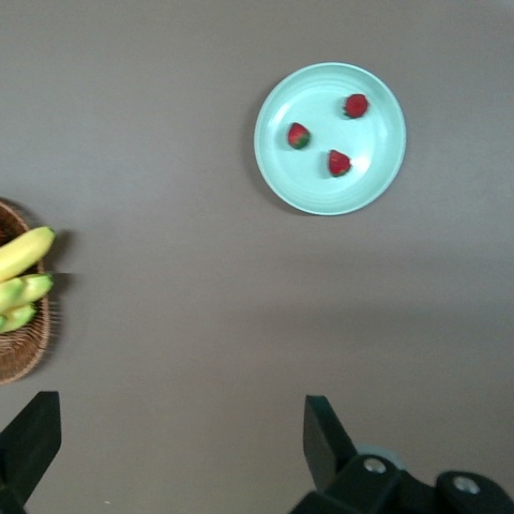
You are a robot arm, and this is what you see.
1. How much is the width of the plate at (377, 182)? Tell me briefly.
The physical width of the plate at (377, 182) comes out to 20.1 cm.
